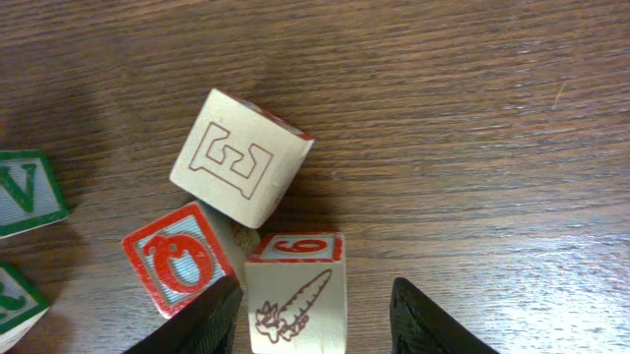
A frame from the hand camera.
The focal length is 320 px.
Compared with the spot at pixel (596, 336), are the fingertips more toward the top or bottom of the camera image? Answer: Top.
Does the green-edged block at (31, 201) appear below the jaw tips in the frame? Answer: No.
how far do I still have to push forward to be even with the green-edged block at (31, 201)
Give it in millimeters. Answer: 33 mm.
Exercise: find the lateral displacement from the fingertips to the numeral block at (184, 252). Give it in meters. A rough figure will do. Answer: Left 0.04 m.
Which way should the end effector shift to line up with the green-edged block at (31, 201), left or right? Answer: Left.
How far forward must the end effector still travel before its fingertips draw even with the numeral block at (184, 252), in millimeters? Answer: 6 mm.
